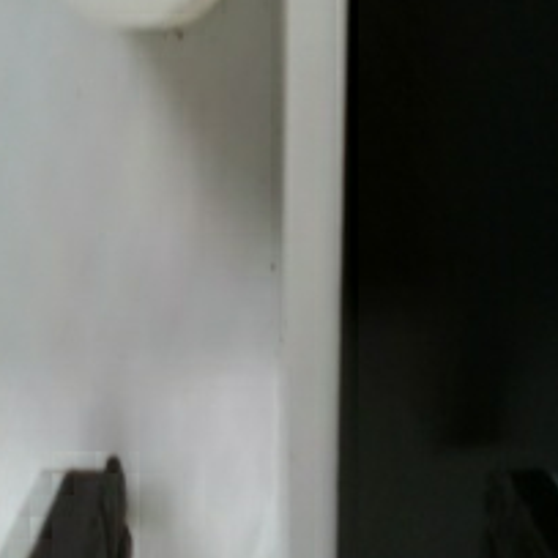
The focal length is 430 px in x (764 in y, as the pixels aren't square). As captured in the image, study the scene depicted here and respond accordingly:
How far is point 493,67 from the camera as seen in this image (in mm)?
81

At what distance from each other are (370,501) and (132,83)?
0.068 meters

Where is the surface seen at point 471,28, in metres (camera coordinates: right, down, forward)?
(0.035, -0.026, 0.080)

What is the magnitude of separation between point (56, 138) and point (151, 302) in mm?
24

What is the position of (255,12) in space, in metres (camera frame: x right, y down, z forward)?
(-0.004, -0.026, 0.076)

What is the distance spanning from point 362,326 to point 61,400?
2.40 inches

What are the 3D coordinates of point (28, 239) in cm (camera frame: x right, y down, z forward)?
(-4.7, -0.4, 8.1)

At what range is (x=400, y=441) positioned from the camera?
9.3 cm

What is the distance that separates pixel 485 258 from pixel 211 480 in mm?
61

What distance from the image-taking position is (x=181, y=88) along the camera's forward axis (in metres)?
0.077

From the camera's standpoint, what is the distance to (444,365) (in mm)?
91

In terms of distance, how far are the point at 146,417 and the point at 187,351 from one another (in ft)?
0.039

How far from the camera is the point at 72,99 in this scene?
0.077 meters

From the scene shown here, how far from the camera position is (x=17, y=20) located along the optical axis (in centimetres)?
7.5

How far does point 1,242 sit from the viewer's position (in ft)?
0.266

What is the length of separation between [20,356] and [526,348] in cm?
10.2

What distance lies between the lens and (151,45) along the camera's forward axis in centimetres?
7.6

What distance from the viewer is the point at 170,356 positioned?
8.6 centimetres
